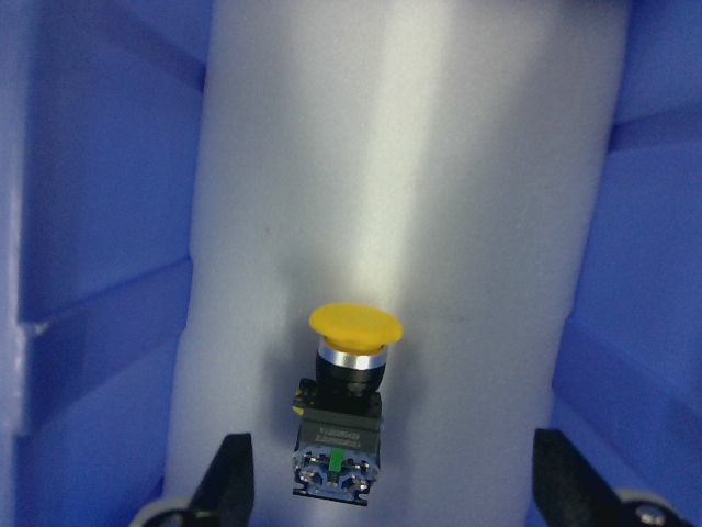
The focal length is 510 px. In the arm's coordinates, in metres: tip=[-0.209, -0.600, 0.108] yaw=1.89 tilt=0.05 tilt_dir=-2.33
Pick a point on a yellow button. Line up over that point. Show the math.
Yellow button: at (359, 329)
Spot straight below the gripper: (384, 386)
Error right in the image ~ -0.011 m
Error up in the image ~ 0.026 m
Image right, in the arm's axes = (cos(yaw), sin(yaw)) = (cos(1.89), sin(1.89)) = (-0.314, 0.949)
Image up, in the arm's axes = (-sin(yaw), cos(yaw)) = (-0.949, -0.314)
Move = error right * image right + error up * image up = -0.011 * (-0.314, 0.949) + 0.026 * (-0.949, -0.314) = (-0.021, -0.019) m
Goal = tip + move = (-0.209, -0.600) + (-0.021, -0.019) = (-0.230, -0.619) m
Distance to move = sqrt((-0.021)**2 + (-0.019)**2) = 0.028 m
Lined up to begin with (within 0.02 m)? 0.028 >= 0.02, so no
